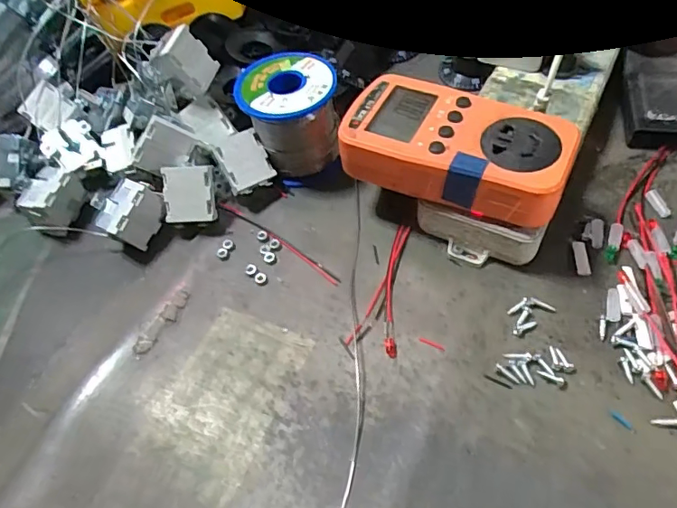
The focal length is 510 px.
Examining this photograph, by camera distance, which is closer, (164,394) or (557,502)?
(557,502)

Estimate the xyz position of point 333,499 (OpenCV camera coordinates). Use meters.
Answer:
(-0.002, 0.115, 0.240)

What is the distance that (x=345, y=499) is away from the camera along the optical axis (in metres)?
0.24

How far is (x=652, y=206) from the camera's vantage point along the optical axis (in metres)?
0.32

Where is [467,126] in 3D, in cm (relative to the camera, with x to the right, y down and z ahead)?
(7.2, -7.1, 28.2)

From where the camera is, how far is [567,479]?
0.772ft

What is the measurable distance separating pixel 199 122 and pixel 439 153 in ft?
0.59

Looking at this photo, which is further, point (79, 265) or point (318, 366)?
point (79, 265)

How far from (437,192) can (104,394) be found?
0.693 ft

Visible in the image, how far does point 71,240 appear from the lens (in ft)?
1.15

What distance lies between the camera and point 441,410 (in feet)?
0.85

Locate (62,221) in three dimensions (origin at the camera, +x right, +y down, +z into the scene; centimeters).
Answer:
(-18.0, -2.1, 34.4)

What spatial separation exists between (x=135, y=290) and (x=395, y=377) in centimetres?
16.6

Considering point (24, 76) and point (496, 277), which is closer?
point (496, 277)

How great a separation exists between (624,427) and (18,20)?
46.6cm

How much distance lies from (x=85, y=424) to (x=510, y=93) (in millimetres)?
328

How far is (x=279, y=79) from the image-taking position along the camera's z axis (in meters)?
0.33

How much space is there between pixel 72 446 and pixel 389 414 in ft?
0.53

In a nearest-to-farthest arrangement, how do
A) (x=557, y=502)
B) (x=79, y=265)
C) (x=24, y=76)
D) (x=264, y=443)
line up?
(x=557, y=502) → (x=264, y=443) → (x=79, y=265) → (x=24, y=76)

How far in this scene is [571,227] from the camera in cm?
31.5

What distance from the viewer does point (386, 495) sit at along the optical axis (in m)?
0.24

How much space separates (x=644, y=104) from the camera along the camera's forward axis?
0.35m

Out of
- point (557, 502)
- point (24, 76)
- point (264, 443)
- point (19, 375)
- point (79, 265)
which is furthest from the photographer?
point (24, 76)
